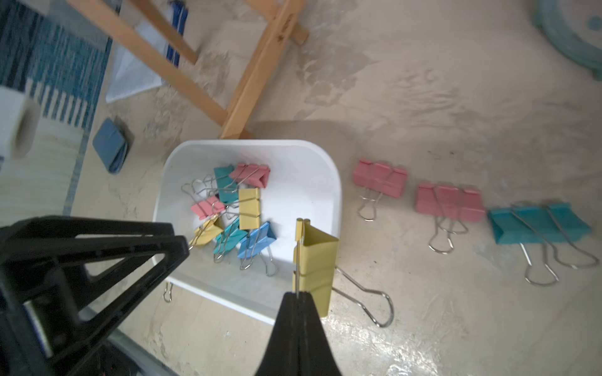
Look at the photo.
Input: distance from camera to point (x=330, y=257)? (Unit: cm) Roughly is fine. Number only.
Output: 13
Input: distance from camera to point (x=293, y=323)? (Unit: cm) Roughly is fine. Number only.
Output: 7
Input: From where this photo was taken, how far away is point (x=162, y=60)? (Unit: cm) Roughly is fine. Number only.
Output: 22
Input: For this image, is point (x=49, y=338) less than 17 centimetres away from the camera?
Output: Yep.
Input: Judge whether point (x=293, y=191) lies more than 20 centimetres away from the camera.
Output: Yep.
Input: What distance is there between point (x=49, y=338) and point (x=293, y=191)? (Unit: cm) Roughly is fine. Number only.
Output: 22
